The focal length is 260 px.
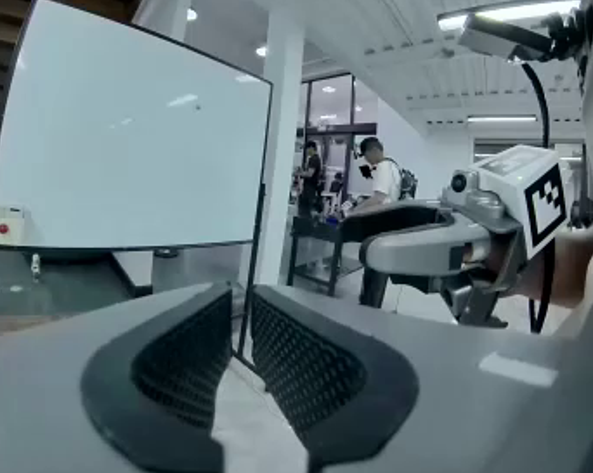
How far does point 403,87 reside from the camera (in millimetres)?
3761

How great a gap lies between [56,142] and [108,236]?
0.391 m

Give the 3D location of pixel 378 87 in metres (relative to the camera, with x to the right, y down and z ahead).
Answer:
(1.257, -2.022, 3.311)

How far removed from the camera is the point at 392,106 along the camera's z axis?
13.266 feet

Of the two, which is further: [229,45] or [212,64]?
[229,45]

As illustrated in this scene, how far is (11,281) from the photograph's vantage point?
111.3cm

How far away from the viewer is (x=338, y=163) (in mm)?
6207

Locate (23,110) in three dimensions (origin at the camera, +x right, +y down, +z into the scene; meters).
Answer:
(-0.845, -0.339, 0.471)

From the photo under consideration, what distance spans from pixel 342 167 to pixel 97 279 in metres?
5.627

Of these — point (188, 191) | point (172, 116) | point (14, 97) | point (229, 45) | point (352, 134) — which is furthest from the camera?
point (352, 134)

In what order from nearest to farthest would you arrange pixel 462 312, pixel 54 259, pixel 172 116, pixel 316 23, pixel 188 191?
pixel 462 312, pixel 172 116, pixel 188 191, pixel 54 259, pixel 316 23

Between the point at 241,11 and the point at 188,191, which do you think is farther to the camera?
the point at 241,11

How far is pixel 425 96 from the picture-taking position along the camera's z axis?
13.261ft

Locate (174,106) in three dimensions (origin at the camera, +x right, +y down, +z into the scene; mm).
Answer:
(-488, -513, 882)

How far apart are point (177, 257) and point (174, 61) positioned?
201.0 centimetres

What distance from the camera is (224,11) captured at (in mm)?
1967

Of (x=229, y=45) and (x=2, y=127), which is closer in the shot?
(x=2, y=127)

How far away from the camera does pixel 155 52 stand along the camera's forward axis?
746mm

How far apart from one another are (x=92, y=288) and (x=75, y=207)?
1.041 meters

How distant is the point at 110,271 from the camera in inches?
68.23

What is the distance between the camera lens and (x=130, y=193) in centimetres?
85.1

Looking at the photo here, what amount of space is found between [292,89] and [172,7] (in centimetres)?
107.3

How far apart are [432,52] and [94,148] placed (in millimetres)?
3341
